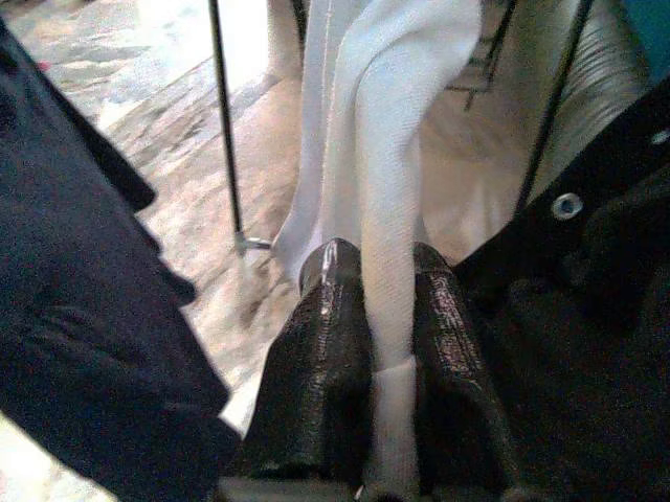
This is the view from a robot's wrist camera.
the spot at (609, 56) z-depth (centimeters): 57.3
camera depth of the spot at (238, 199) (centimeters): 83.8
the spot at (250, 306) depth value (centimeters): 84.3
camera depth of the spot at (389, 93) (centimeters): 7.0
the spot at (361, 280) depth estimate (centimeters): 7.1
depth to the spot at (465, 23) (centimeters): 7.4
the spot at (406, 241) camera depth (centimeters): 6.8
